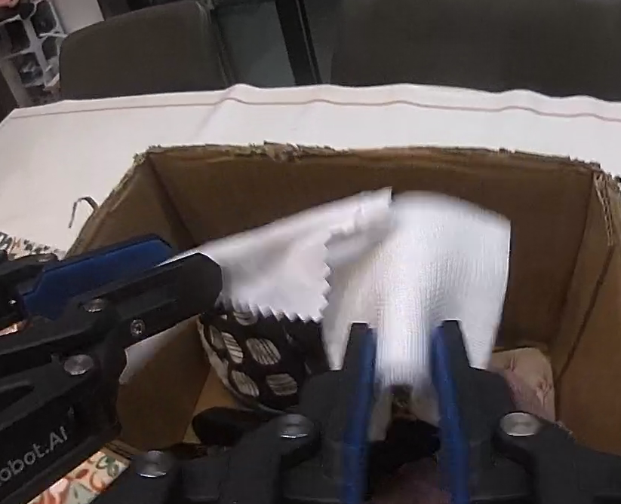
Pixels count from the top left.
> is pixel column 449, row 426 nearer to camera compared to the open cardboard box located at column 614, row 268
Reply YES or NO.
YES
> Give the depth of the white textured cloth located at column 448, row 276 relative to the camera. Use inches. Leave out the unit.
5.5
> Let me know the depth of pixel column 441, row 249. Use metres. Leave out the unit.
0.142
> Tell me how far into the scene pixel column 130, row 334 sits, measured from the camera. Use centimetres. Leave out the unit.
11.6
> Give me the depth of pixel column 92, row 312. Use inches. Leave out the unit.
4.3
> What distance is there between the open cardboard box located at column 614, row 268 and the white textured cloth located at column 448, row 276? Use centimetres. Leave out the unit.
6.7
